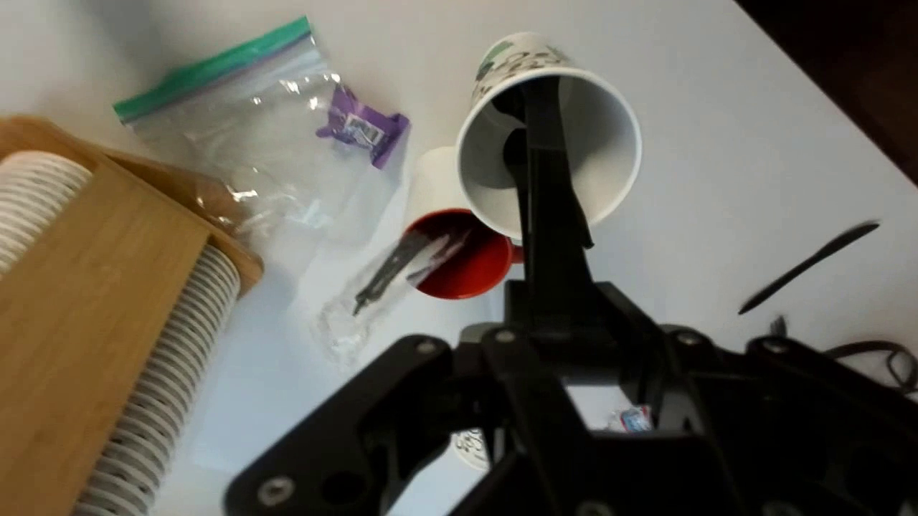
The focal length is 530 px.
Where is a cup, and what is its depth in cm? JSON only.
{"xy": [600, 113], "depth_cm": 26.1}
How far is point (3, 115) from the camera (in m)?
0.42
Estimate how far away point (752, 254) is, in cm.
55.7
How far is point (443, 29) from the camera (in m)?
0.40
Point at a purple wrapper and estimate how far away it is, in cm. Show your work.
Pixel: (361, 127)
Endpoints: (328, 111), (395, 144)
Apparent size = √((395 - 328)² + (144 - 111)²) = 75 px
Real size ≈ 5.9 cm
Distance from the camera = focal length × real size / apparent size = 530 × 5.9 / 75 = 41.7 cm
